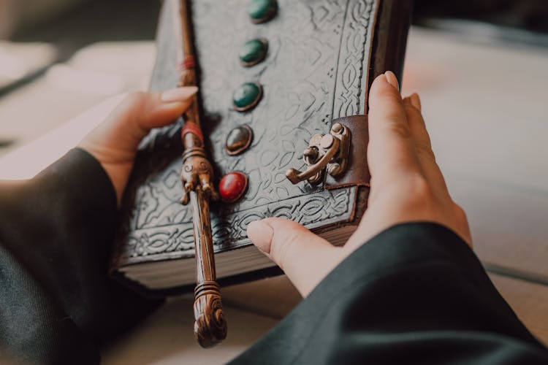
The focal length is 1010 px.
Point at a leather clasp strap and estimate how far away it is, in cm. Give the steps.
Location: (355, 155)
Endpoints: (349, 185), (360, 115)
Size in pixels = sqrt((360 - 349)**2 + (185 - 115)**2) = 71 px
True size ~ 4.0 cm
Distance from the camera = focal length * true size / size in pixels = 1010 * 4.0 / 71 = 56.9 cm
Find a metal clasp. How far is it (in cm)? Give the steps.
Location: (324, 156)
Endpoints: (293, 183), (349, 131)
Size in pixels = sqrt((349 - 293)**2 + (183 - 131)**2) = 76 px
True size ~ 4.3 cm
Distance from the camera = focal length * true size / size in pixels = 1010 * 4.3 / 76 = 57.1 cm
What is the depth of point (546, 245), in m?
0.73
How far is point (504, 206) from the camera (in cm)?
79.3
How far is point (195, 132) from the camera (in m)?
0.65
